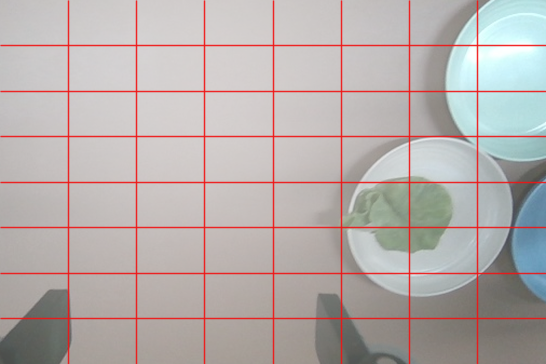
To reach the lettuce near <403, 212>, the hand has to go right.
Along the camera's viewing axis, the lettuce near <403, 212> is 19.6 in out.
